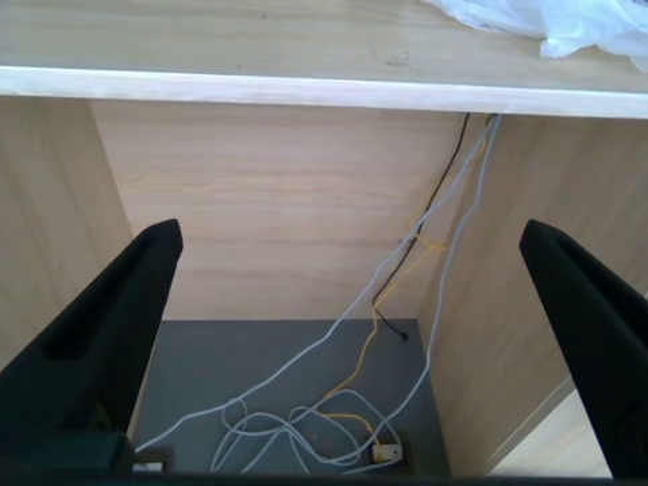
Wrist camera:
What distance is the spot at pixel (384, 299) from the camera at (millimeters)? 1242mm.
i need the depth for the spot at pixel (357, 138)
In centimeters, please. 88.9cm.
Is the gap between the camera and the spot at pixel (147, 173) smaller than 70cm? No.
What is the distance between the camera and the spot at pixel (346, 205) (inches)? 39.8in.
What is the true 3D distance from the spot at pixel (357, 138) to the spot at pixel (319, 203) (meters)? 0.179m.
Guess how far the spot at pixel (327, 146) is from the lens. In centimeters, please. 89.9cm.
